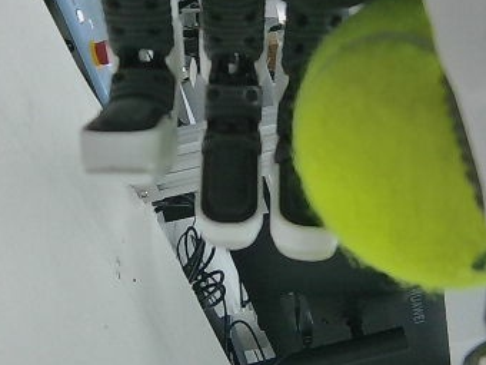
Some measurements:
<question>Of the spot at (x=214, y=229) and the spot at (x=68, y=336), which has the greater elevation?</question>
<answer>the spot at (x=214, y=229)</answer>
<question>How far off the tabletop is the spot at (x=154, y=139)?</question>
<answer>approximately 6.3 in</answer>
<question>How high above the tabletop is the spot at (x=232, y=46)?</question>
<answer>approximately 7.0 in</answer>
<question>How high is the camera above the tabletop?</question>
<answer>approximately 7.7 in</answer>
